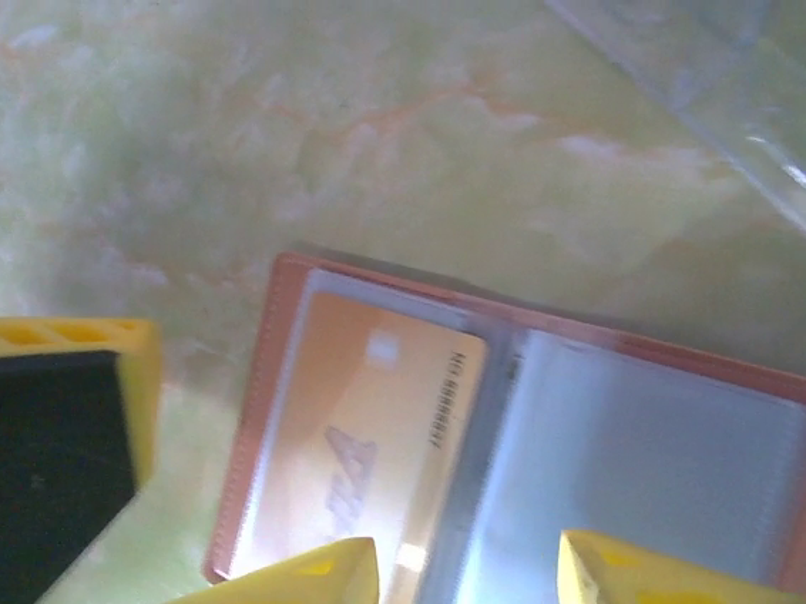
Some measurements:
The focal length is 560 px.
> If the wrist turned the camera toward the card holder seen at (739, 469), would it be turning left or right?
right
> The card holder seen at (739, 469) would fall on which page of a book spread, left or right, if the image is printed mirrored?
left
